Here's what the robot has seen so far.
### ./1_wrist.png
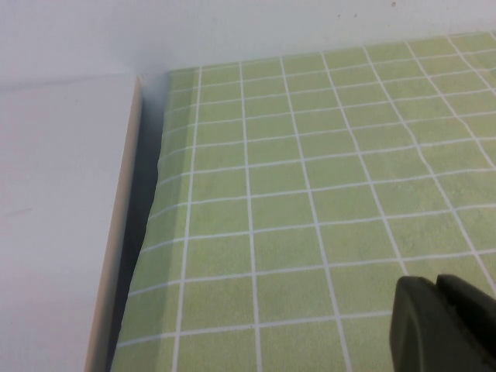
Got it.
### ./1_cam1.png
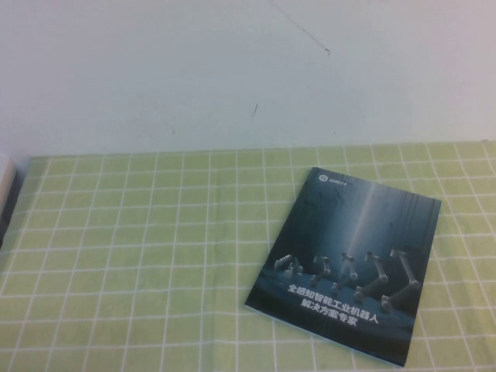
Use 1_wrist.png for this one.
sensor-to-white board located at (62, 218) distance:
16.5 inches
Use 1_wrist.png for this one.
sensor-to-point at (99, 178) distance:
18.0 inches
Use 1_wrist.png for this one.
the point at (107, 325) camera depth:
14.0 inches
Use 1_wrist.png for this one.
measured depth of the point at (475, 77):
20.6 inches
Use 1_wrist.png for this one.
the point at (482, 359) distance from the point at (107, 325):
12.7 inches
